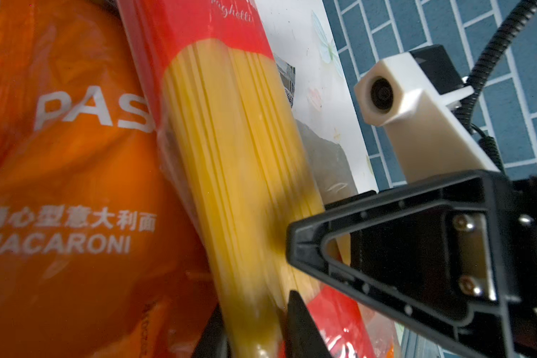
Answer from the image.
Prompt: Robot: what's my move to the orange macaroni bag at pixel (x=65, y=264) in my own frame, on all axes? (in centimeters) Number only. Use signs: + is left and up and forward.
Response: +5.4, +3.3, -1.1

